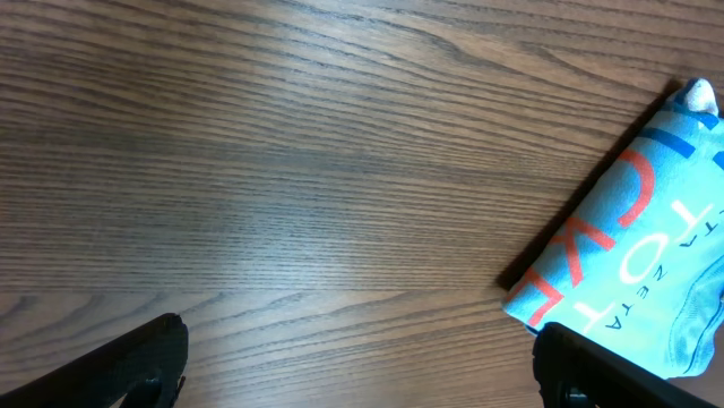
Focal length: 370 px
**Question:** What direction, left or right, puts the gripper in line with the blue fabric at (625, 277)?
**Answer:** Right

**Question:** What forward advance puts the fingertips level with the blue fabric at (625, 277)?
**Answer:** ~12.5 centimeters

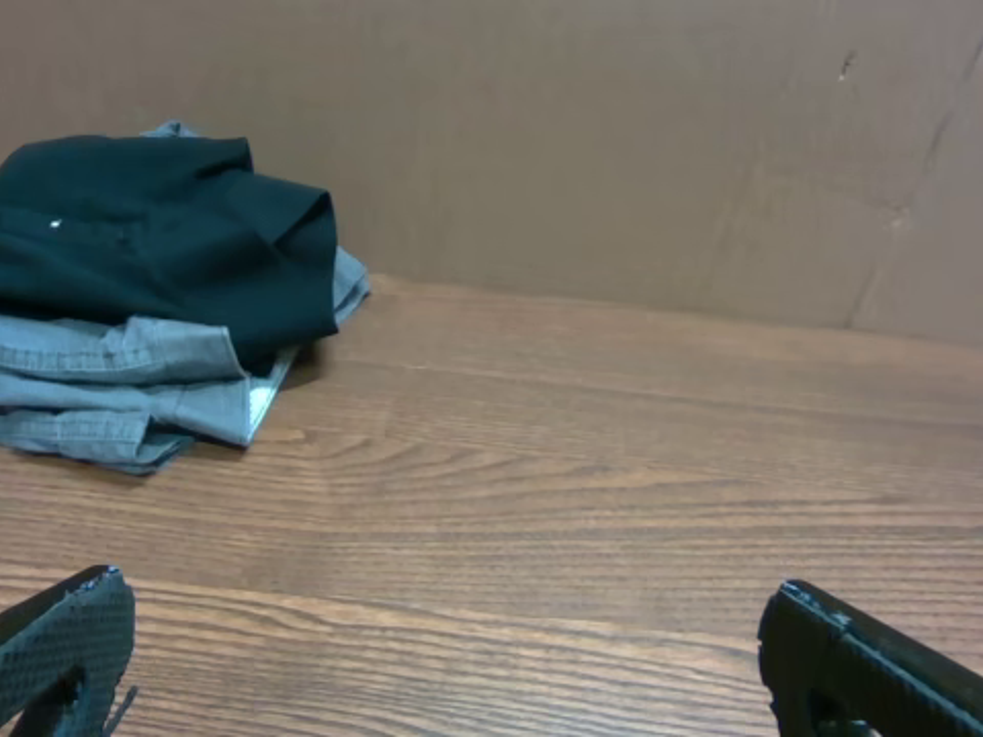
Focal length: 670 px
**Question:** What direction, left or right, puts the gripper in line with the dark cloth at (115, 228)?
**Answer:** Left

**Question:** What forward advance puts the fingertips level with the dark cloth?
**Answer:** ~32.8 centimeters

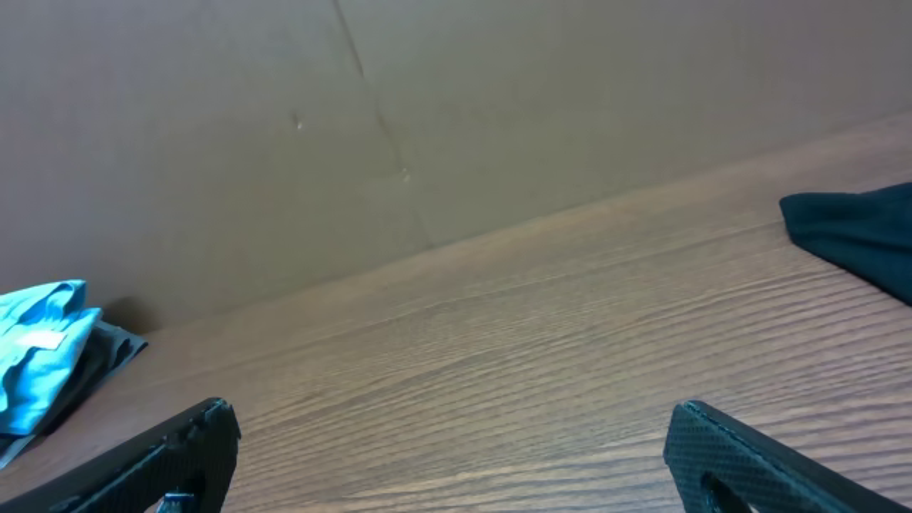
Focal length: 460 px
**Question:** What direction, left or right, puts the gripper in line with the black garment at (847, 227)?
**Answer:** Right

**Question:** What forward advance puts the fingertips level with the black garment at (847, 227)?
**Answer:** ~27.2 centimeters

